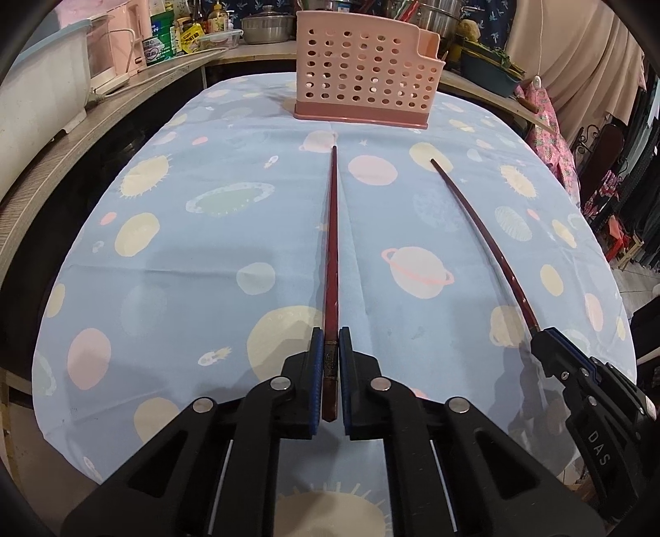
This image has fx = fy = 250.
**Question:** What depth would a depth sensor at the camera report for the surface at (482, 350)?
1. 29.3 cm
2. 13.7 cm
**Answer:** 2

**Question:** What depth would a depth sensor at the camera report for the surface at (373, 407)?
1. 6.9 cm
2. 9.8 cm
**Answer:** 1

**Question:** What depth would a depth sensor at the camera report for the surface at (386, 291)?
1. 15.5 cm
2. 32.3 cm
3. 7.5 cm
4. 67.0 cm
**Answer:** 1

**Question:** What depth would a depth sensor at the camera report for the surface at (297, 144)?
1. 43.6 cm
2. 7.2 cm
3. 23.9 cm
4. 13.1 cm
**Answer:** 3

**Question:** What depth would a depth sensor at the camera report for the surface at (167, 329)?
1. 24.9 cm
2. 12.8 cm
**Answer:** 2

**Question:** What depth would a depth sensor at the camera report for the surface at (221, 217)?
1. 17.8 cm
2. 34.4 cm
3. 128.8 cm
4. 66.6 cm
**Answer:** 1

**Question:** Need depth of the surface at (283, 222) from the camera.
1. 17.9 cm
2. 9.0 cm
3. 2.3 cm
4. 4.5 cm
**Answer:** 1

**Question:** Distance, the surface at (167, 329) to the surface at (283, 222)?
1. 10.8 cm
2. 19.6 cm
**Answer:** 1

